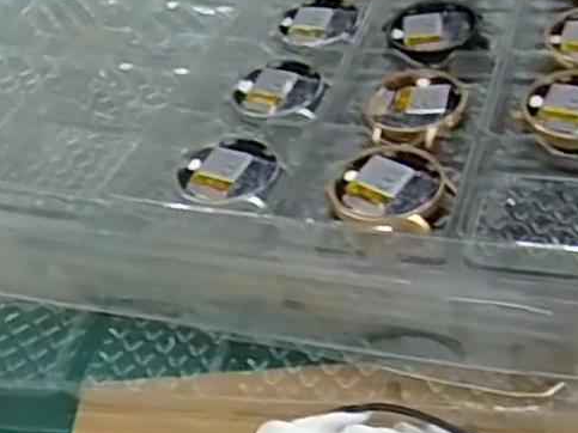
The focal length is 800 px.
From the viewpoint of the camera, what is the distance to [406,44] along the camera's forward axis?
38.1cm

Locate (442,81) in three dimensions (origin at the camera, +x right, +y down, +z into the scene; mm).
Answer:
(68, -60, 352)

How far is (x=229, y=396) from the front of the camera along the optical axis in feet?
1.097

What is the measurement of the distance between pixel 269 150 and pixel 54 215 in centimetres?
9.8

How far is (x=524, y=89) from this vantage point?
335 millimetres

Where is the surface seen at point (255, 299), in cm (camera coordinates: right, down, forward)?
(-1.4, 3.6, 34.6)

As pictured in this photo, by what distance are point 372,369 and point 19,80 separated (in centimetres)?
23.7

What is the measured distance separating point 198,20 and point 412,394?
0.771 ft

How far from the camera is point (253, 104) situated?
36.4 centimetres

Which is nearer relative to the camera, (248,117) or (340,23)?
(248,117)

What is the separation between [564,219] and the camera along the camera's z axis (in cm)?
28.9

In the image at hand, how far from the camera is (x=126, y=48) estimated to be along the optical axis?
42.6 cm

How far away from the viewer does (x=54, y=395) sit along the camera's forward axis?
0.353m

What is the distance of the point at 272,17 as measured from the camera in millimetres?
422

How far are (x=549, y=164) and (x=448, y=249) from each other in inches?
2.41

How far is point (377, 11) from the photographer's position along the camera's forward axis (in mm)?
397

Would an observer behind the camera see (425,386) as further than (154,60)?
No

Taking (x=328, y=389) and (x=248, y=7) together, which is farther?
(x=248, y=7)

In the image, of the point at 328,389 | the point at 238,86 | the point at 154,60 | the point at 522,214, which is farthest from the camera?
the point at 154,60

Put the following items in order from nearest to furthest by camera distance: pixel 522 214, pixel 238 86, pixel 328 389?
pixel 522 214 → pixel 328 389 → pixel 238 86

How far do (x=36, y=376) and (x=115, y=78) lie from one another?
0.151 meters

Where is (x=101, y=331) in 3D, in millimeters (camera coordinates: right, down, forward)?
(-87, 53, 372)

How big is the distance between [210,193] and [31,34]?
19.2 centimetres
